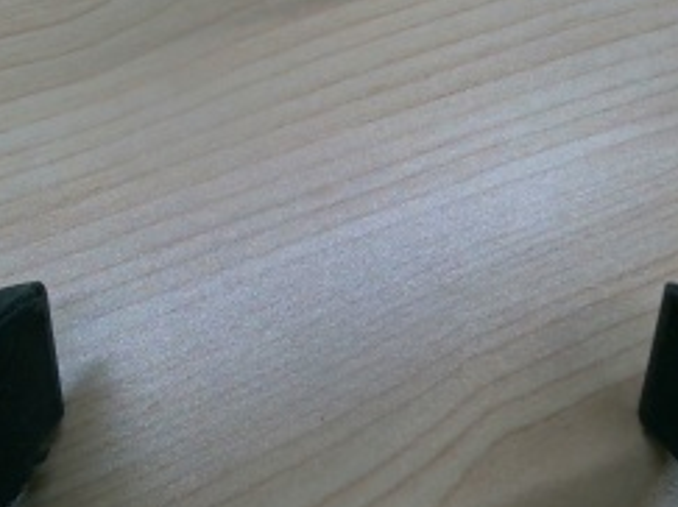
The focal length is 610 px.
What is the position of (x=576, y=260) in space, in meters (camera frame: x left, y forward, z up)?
(-0.043, 0.114, -0.001)

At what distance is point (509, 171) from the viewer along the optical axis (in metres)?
0.122

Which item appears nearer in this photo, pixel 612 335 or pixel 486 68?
pixel 612 335

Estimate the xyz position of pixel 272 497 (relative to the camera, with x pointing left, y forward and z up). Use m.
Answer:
(0.010, 0.090, -0.037)

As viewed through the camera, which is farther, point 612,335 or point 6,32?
point 6,32

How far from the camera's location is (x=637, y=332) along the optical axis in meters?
0.108

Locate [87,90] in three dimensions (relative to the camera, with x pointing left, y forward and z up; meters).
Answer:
(0.053, 0.124, 0.034)

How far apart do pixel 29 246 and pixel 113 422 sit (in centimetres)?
3.7

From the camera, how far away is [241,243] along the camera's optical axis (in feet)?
0.360

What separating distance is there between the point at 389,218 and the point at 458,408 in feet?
0.120

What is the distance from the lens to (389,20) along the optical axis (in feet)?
0.458

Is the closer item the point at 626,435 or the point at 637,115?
the point at 626,435

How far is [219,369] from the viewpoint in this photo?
9.8cm

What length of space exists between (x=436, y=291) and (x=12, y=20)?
0.111 metres

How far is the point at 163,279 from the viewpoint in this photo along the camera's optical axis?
105 millimetres

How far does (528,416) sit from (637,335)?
0.025m

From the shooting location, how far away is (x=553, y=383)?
0.102 m

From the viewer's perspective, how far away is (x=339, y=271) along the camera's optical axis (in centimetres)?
10.9

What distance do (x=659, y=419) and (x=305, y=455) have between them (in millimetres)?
53

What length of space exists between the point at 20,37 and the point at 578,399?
0.440 ft

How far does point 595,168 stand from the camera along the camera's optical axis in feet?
0.407
